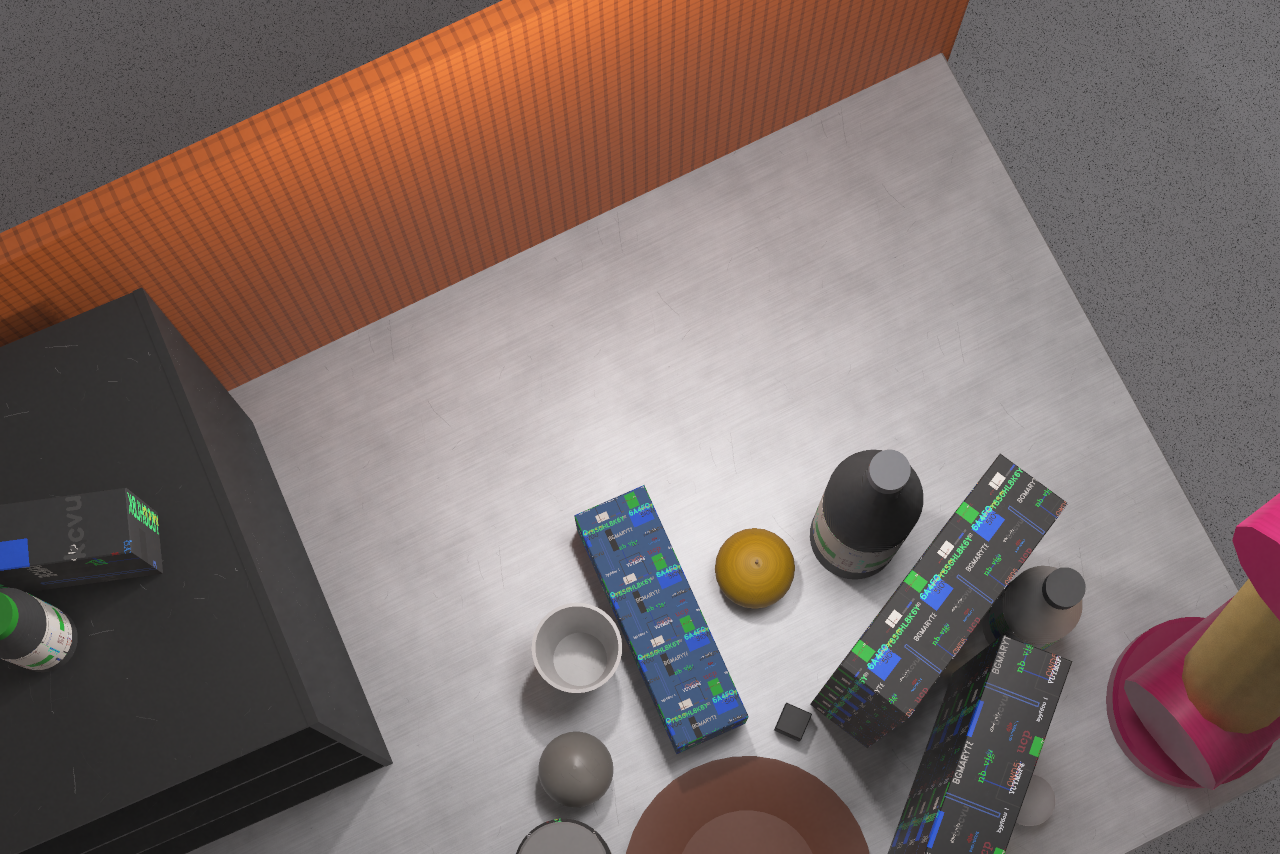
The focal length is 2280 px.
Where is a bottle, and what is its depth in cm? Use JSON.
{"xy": [866, 513], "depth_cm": 173.2}
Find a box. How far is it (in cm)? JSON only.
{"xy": [660, 619], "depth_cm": 186.6}
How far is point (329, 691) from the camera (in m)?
1.64
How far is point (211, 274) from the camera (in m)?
1.69
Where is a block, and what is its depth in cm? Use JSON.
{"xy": [793, 722], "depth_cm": 189.9}
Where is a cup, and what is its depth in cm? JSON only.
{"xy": [576, 647], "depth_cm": 193.3}
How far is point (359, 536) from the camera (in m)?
1.96
